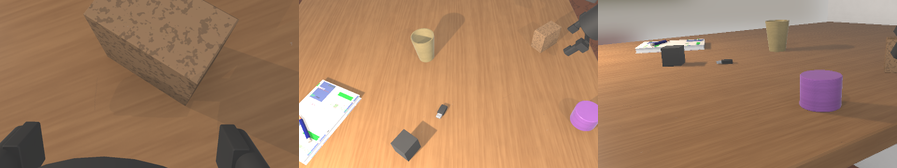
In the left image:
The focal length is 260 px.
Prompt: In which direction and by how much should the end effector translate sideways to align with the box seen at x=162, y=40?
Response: 1.6 centimetres right

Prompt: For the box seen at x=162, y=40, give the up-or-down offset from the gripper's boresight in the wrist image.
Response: 5.1 centimetres up

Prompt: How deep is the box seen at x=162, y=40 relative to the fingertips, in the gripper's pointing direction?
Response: About 1.0 centimetres

